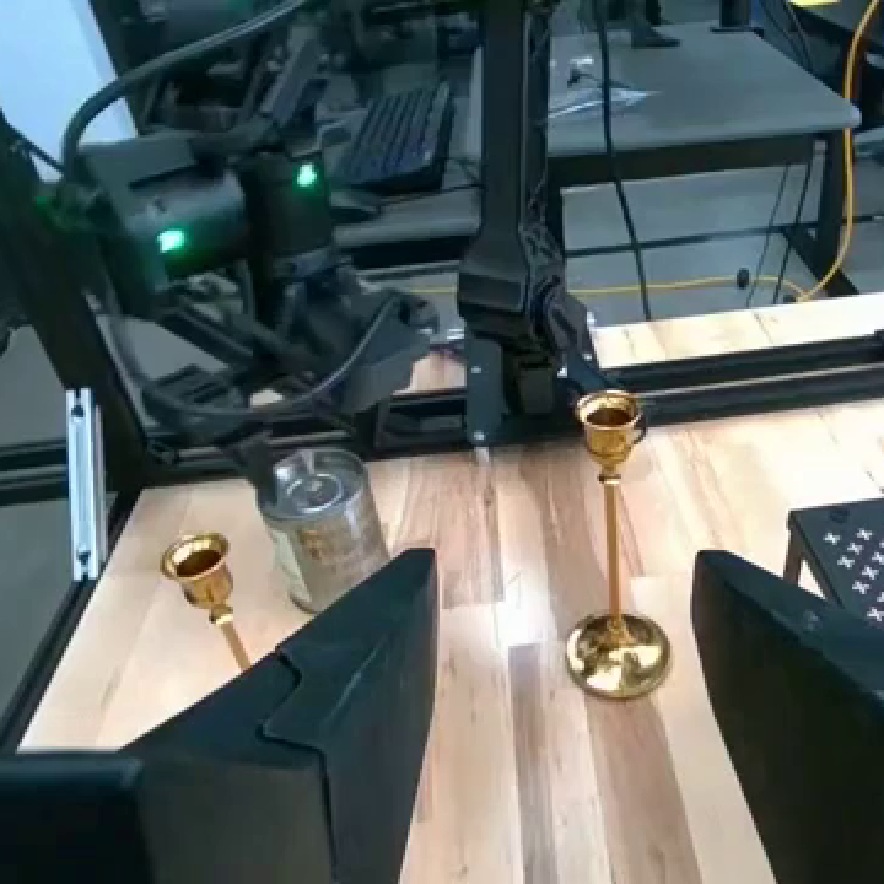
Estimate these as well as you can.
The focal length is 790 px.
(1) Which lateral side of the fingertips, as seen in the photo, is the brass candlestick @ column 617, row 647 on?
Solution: Right.
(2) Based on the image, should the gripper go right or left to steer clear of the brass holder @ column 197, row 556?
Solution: Right.
